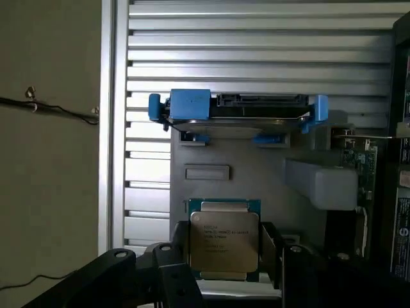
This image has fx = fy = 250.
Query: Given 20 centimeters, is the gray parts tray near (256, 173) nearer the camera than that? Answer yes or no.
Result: No
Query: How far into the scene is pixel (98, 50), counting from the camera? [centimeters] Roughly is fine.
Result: 118 centimeters
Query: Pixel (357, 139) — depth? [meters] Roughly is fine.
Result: 0.24 meters
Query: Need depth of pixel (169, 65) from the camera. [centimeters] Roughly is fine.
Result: 32 centimeters
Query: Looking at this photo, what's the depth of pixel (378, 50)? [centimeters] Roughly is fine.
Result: 30 centimeters
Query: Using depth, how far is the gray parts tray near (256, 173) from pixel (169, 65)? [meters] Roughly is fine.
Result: 0.18 meters
